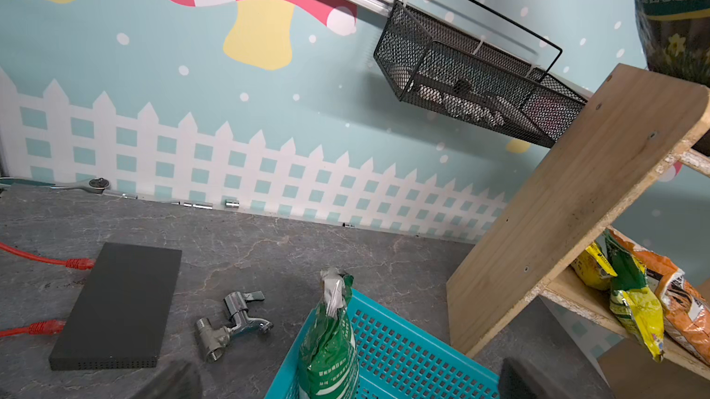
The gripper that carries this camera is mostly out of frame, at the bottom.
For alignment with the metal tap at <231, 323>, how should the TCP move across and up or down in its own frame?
Aligning the claw with the metal tap at <231, 323> in the end effector's frame takes 6.3 inches left and 10.3 inches down.
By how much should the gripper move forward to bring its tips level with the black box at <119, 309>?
Only counting the approach direction, the black box at <119, 309> is forward of the fingertip plane by 8.9 inches.
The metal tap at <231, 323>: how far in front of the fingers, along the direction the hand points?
The gripper's remaining advance to be level with the metal tap at <231, 323> is 10.5 inches.
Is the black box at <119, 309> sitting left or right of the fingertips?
To reach the black box at <119, 309>, the hand has to go left.
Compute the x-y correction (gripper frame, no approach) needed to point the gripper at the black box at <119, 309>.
The sideways and vertical offset from the gripper's axis to the black box at <119, 309> is 10.9 inches left and 7.7 inches down.
